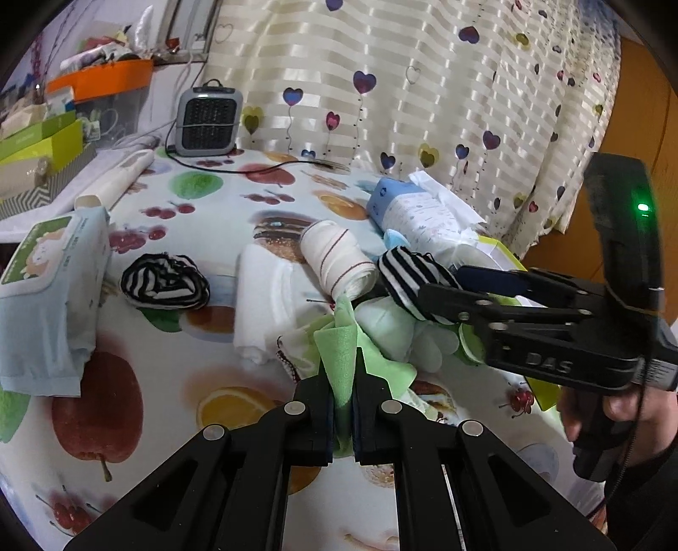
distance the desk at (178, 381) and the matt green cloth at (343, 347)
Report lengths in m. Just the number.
0.116
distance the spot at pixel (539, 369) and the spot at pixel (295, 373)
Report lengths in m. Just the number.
0.131
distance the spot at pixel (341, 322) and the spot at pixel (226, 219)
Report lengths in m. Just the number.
0.216
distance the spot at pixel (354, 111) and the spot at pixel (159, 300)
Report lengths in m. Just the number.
0.638
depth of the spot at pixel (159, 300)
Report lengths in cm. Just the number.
16.0
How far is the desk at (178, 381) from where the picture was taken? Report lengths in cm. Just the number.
13.6
